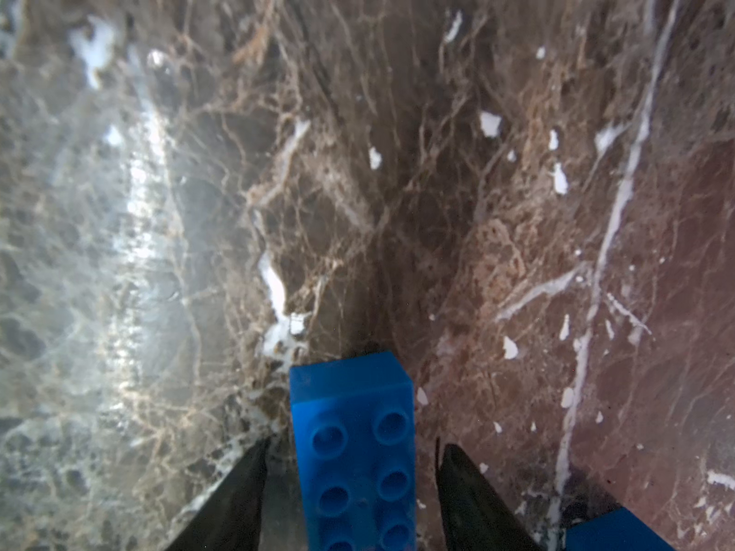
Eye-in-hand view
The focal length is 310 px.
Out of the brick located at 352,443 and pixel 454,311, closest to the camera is the brick located at 352,443.
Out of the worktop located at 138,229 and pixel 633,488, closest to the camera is the worktop located at 138,229.
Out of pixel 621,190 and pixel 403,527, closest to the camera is pixel 403,527.
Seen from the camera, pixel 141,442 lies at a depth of 83 mm.
